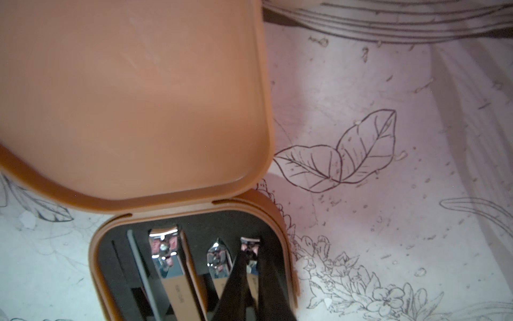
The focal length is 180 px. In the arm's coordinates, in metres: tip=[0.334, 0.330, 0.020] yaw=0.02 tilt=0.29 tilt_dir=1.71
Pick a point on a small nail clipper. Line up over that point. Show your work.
Small nail clipper: at (250, 243)
Spot straight below the gripper: (253, 259)
Gap right in the picture ≈ -0.002 m
Gap up in the picture ≈ 0.012 m
Picture right, in the arm's axes = (cos(yaw), sin(yaw)) = (cos(0.02), sin(0.02)) = (1.000, 0.020)
Picture up, in the arm's axes = (-sin(yaw), cos(yaw)) = (-0.020, 1.000)
Move = gap right × picture right + gap up × picture up = -0.002 × (1.000, 0.020) + 0.012 × (-0.020, 1.000) = (-0.002, 0.012) m
New position = tip + move = (0.334, 0.330) + (-0.002, 0.012) = (0.332, 0.342) m
Length of the move = √((-0.002)² + 0.012²) = 0.012 m
Lined up before moving (within 0.02 m)? 0.012 < 0.02, so yes
